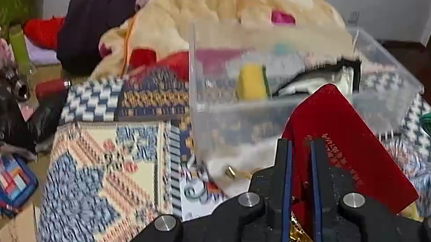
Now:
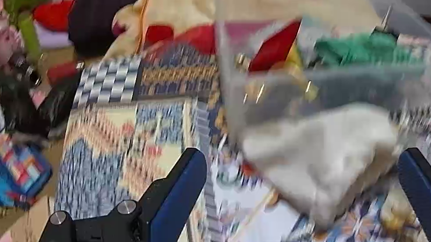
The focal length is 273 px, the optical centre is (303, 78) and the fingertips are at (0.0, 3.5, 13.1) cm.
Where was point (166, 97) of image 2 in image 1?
[143, 118]
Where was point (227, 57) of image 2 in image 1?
[194, 86]
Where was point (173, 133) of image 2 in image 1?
[148, 152]
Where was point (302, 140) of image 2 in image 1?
[261, 161]
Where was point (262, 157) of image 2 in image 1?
[224, 176]
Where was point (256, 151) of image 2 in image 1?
[219, 170]
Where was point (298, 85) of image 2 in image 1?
[259, 112]
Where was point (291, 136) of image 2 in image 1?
[249, 157]
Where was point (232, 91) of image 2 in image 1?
[199, 116]
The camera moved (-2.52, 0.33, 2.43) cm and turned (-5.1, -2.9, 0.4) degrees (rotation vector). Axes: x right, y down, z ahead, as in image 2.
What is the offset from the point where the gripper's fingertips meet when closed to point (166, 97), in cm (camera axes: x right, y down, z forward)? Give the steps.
Same point in image 1: (143, 118)
Lens distortion: too large to triangulate
Depth by eye ~ 26.3 cm
Right of the camera ~ -14.5 cm
Down from the camera ~ 2.0 cm
Offset = (right, down, depth) - fingertips = (-14.5, 2.0, 26.3) - (0.0, 3.5, 13.1) = (-14.5, -1.5, 13.2) cm
Between the fingers? no
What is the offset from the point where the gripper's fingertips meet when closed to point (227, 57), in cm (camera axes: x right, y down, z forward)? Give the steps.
Same point in image 1: (194, 86)
Lens distortion: too large to triangulate
Depth by eye ~ 20.3 cm
Right of the camera ~ -5.8 cm
Down from the camera ~ -1.6 cm
Offset = (right, down, depth) - fingertips = (-5.8, -1.6, 20.3) - (0.0, 3.5, 13.1) = (-5.8, -5.1, 7.2) cm
Between the fingers? no
